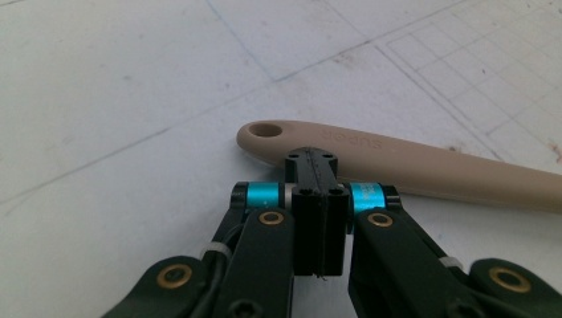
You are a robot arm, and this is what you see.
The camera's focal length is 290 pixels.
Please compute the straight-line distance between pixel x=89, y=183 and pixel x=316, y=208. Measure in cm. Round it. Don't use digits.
Nine centimetres.
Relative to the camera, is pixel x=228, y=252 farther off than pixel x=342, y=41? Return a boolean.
False
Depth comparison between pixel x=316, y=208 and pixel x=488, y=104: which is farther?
Pixel x=488, y=104.
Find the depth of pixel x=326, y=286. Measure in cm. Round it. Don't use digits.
Ten centimetres.
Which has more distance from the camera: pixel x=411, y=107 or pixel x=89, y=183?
Pixel x=411, y=107.
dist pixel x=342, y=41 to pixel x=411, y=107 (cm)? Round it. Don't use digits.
Five centimetres.
